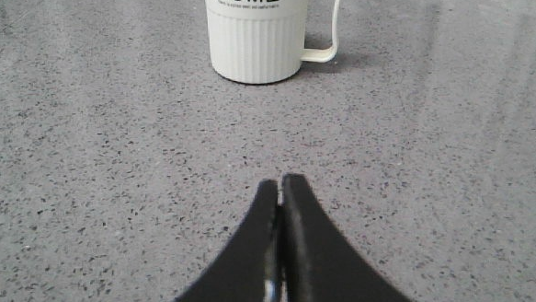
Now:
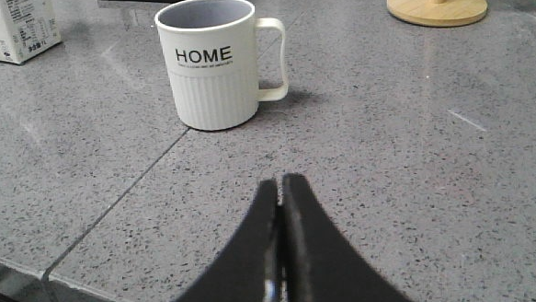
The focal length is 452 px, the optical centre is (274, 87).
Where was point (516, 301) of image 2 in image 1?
hidden
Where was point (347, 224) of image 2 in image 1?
[112, 162]
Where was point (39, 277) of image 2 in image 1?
out of view
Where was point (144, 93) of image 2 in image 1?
out of view
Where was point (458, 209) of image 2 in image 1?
[226, 129]
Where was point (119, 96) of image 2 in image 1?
out of view
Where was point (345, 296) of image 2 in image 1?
on the gripper
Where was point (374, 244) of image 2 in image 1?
[140, 174]
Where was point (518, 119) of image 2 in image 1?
hidden
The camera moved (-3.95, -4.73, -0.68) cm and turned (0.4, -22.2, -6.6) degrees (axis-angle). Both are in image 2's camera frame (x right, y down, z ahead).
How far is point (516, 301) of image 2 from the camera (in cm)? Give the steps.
Match in image 1: hidden, so can't triangulate
Depth ≈ 24.0 cm
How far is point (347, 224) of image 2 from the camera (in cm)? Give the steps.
Match in image 1: (112, 162)
Lens distortion: small
With the camera's turn undone = (112, 162) rotated by (-0.4, 22.2, 6.6) degrees = (286, 152)
Disparity in y = 152 - 224 = -72 px
Pixels from centre = 152 - 87 = 65 px
Depth = (focal length · move down - pixels from centre · move ahead) / disparity = (452 · (-4.73) - 65 · (-0.68)) / (-72) = (-2137.96 - (-44.2)) / (-72) = -2093.76 / (-72) = 29.1 cm
